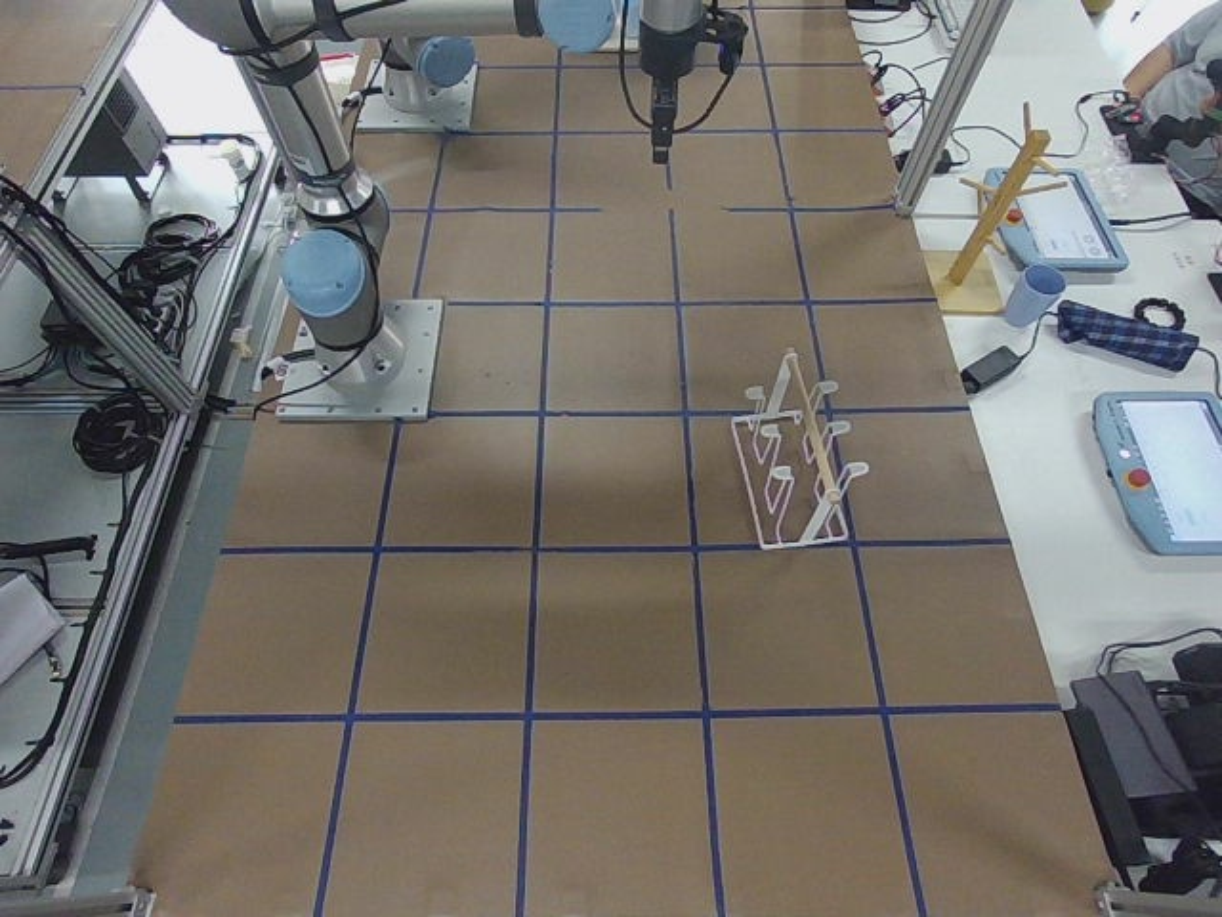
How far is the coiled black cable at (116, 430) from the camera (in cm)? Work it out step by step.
Physical size ≈ 22.5 cm
Edges: (96, 469), (135, 392)
Size in the image = √((135 − 96)² + (469 − 392)²) = 86 px
Focal length ≈ 700 px
Depth = focal length × physical size / size in the image = 700 × 22.5 / 86 = 183.1 cm
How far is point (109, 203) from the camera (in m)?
2.35
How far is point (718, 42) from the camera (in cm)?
85.2
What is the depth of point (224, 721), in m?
0.94
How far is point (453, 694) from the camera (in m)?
0.96
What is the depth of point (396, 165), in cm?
147.5
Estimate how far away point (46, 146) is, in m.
1.49
